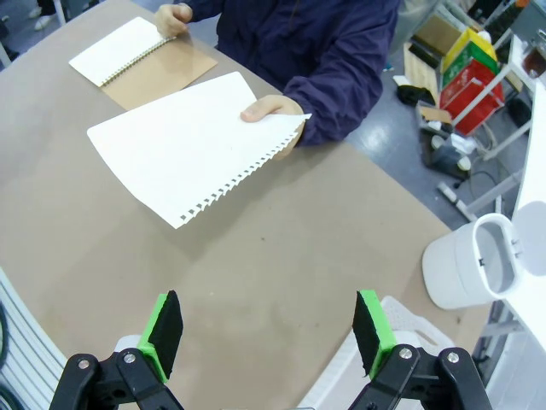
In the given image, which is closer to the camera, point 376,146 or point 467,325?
point 467,325

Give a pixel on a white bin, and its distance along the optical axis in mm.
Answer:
(473, 273), 375 mm

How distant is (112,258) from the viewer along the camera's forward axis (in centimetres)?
41.9

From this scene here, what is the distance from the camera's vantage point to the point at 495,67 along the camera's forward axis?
1707mm

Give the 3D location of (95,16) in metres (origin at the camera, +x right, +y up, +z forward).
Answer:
(-0.459, 0.509, 0.593)

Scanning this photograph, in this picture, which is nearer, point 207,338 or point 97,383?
point 97,383

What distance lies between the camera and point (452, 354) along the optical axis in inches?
3.29

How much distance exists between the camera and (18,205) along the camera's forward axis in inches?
16.21

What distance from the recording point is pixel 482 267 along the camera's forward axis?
368 mm

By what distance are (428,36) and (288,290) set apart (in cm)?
273.4

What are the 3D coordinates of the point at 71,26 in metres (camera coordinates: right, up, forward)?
(-0.519, 0.483, 0.572)

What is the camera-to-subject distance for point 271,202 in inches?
19.48

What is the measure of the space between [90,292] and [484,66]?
243.6 centimetres

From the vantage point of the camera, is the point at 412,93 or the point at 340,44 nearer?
the point at 340,44

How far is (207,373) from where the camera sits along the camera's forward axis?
38.8cm

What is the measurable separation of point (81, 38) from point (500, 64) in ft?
10.691

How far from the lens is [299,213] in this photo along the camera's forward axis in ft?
1.627

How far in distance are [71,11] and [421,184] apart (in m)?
2.375
